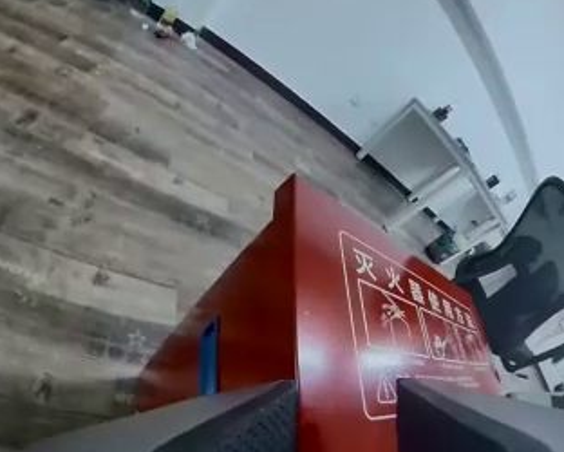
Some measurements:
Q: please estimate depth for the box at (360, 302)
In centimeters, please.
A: It's roughly 16.0 centimeters from the lens.
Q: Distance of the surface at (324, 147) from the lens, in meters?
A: Its depth is about 2.006 meters.
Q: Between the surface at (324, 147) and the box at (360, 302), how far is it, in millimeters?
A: That's roughly 1970 millimeters.
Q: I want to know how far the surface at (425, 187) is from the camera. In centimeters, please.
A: Its depth is about 279.5 centimeters.
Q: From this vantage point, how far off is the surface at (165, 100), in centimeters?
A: 109.7 centimeters.
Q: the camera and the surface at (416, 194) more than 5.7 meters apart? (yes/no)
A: no
